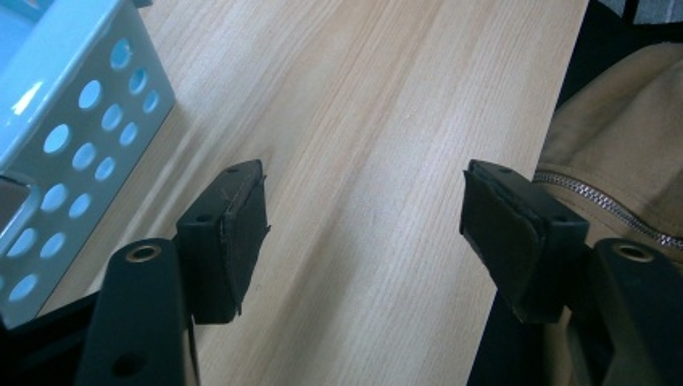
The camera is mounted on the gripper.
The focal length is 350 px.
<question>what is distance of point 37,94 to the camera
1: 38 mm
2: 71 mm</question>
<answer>2</answer>
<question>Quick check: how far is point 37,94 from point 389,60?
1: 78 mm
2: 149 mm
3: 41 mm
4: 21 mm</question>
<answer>2</answer>
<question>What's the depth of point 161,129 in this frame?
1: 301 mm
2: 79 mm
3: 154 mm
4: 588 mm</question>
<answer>3</answer>
